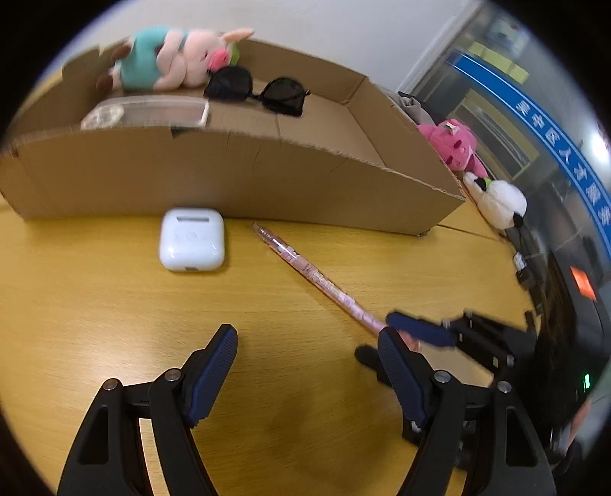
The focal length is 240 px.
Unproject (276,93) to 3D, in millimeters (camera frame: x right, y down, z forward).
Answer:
(-37, -208, 234)

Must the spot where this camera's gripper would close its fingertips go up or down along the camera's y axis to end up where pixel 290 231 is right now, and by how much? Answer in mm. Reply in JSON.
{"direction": "up", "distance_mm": 58}

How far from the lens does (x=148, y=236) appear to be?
12.8 centimetres

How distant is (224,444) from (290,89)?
1.131 ft

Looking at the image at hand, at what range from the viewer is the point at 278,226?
0.574 ft

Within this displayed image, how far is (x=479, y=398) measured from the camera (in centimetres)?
5.6

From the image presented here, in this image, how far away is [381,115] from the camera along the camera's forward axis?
310mm

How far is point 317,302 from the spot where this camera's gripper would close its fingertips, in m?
0.028

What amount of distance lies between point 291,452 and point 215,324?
0.285 ft

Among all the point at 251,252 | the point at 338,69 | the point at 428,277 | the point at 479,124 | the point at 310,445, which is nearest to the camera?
the point at 310,445

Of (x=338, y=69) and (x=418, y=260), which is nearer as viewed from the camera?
(x=418, y=260)

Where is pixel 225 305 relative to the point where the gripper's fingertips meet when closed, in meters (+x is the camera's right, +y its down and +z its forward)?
(-0.047, -0.009, 0.000)

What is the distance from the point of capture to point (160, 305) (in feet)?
0.372

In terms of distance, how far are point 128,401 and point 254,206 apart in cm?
13.2

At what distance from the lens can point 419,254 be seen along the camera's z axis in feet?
0.768

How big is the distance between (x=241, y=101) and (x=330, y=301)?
260 mm

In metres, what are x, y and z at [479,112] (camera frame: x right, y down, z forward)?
(0.625, -0.542, 0.544)

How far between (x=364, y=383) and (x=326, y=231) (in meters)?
0.122

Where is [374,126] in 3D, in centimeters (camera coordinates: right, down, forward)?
(11.1, -22.1, 32.5)

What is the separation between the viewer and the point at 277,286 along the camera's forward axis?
15.1 centimetres

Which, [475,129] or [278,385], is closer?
[278,385]

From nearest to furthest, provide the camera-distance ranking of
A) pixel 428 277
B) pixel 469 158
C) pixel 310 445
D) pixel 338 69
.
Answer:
pixel 310 445 < pixel 428 277 < pixel 338 69 < pixel 469 158

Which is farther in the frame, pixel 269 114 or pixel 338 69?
pixel 338 69

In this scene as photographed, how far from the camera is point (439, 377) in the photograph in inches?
2.68

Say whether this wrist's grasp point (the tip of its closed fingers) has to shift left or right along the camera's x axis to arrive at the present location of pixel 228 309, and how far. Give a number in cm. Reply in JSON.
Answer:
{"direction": "left", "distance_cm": 4.5}

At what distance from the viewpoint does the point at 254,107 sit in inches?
9.61

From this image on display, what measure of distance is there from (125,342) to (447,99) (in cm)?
110.0
